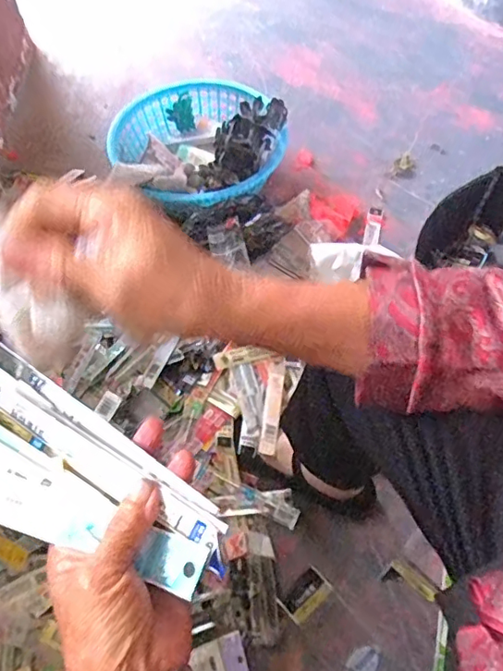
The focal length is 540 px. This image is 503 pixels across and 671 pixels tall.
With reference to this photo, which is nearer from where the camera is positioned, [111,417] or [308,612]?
[308,612]

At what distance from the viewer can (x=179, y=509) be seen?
0.931 ft

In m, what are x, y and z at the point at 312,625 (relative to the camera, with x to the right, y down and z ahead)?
(0.076, 0.361, 0.667)

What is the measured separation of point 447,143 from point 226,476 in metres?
0.83

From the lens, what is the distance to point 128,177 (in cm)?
90.8

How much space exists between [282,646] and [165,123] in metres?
0.95

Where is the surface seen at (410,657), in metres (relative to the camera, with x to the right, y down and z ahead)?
(0.194, 0.391, 0.651)

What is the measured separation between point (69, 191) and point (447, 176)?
3.212ft

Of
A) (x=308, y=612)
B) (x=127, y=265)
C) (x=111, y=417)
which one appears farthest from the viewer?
(x=111, y=417)

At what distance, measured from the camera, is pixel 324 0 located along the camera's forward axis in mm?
1358

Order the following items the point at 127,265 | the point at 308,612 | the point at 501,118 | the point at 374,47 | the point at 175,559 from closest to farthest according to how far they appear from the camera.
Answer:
the point at 127,265 < the point at 175,559 < the point at 308,612 < the point at 501,118 < the point at 374,47

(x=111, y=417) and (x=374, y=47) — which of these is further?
(x=374, y=47)

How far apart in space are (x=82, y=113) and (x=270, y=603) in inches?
42.86

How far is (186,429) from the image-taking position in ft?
2.56

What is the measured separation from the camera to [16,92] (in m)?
1.23

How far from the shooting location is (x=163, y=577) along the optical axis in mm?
276

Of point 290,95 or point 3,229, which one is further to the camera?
point 290,95

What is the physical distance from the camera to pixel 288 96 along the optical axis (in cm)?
116.9

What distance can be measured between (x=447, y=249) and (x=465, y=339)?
2.049ft

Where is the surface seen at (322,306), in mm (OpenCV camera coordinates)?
(38, -15, 285)

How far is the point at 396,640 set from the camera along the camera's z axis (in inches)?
26.08

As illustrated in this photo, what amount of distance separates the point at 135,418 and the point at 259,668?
0.36 meters

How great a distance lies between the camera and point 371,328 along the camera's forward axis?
0.29 metres
